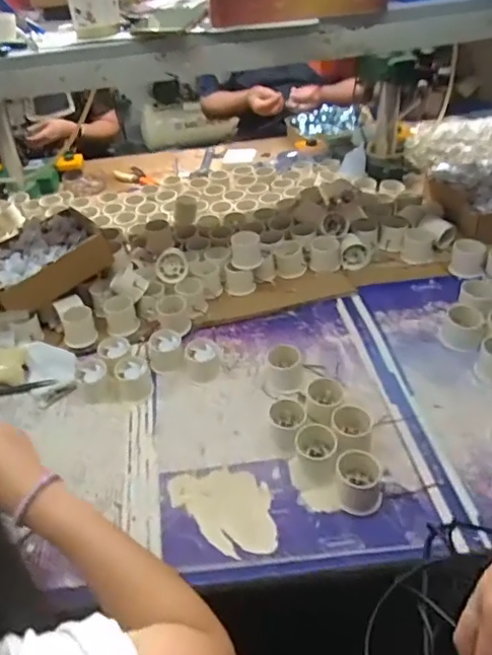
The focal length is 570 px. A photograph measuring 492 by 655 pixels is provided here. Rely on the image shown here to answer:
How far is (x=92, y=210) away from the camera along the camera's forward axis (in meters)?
1.256

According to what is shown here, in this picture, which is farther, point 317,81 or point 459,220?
point 317,81

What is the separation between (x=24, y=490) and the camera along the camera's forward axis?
59.2 centimetres

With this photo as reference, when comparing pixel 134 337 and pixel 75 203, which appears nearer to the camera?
pixel 134 337

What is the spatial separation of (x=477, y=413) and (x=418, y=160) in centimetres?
79.4

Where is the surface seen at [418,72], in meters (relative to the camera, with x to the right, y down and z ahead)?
(0.371, -0.549, 1.195)

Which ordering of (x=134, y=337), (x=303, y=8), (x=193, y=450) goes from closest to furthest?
(x=303, y=8), (x=193, y=450), (x=134, y=337)

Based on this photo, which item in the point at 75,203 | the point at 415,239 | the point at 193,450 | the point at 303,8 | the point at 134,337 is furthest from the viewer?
the point at 75,203

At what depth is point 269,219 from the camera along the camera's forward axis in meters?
1.184

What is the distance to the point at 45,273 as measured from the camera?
3.070 feet

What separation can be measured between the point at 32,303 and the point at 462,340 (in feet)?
2.282

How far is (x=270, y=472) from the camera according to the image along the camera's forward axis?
0.793 m

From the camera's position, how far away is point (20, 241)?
3.356 ft

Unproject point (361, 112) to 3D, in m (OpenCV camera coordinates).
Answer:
(0.330, -0.616, 1.585)

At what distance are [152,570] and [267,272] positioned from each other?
61.9 centimetres

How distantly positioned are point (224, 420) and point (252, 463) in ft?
0.273

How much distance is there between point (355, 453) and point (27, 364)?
1.760ft

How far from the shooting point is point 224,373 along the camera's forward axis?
0.935 m

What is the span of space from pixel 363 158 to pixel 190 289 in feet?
1.846

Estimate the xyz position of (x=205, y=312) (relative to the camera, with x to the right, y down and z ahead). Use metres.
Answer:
(-0.073, -0.028, 1.006)

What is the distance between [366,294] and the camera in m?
1.035

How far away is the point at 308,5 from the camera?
705 millimetres

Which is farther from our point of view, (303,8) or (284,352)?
(284,352)
